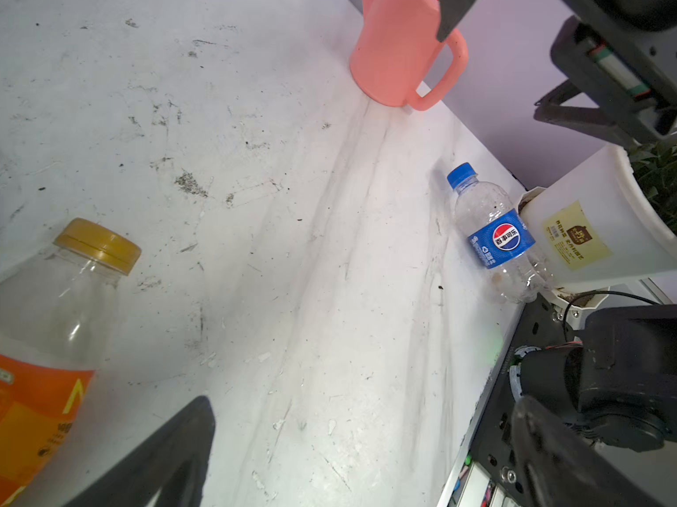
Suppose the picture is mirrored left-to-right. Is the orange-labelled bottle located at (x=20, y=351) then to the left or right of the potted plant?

right

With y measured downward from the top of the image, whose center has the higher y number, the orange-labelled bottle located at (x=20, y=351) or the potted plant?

the orange-labelled bottle

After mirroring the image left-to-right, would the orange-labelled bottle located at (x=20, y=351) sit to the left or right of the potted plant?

right

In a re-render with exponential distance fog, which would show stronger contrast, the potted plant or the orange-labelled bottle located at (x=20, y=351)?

the orange-labelled bottle

